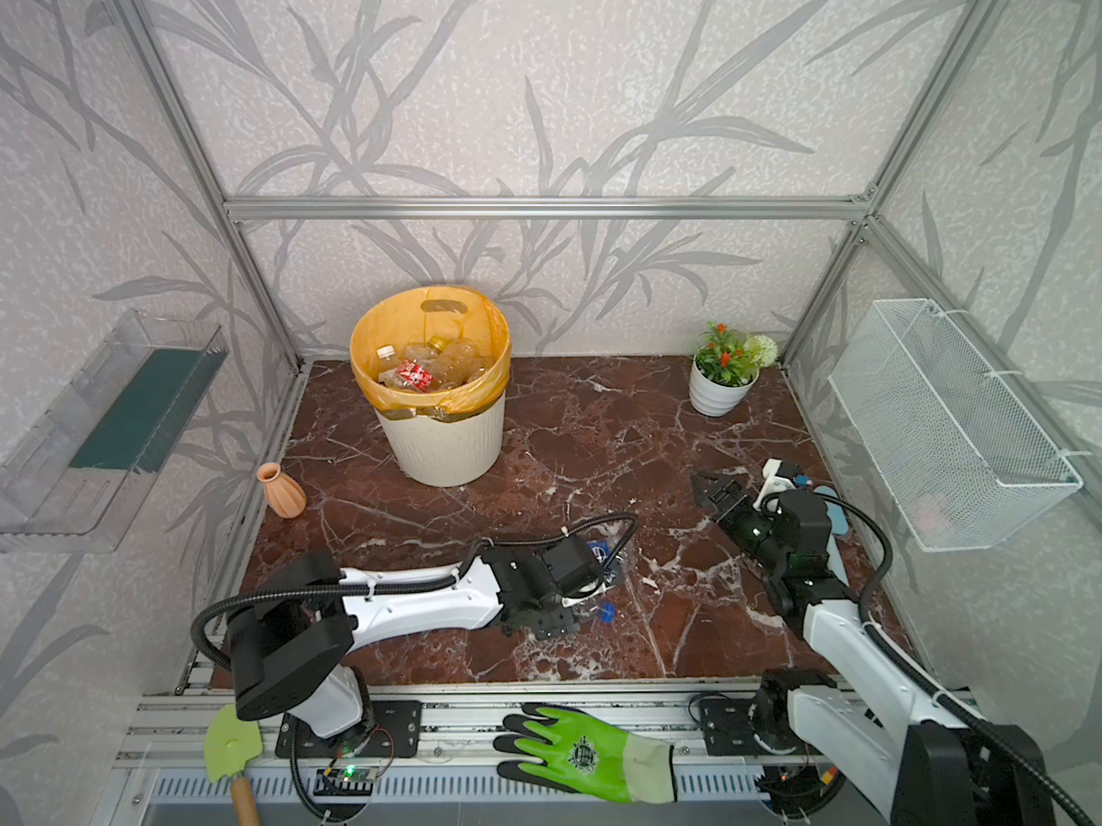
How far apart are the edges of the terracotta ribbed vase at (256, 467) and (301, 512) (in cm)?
11.8
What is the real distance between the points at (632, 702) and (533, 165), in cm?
90.0
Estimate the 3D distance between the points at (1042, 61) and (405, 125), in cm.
89.5
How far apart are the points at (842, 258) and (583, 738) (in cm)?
98.9
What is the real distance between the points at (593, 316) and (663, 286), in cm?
16.8
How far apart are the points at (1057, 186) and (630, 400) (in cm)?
71.7
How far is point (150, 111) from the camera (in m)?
0.797
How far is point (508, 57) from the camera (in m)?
0.796
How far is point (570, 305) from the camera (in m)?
1.166
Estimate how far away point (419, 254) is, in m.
1.056
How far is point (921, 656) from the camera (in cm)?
86.0
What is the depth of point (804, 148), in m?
0.900
